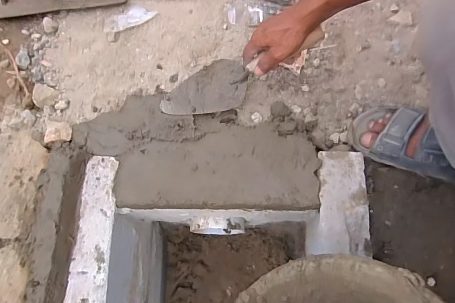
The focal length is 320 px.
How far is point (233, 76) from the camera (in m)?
0.53
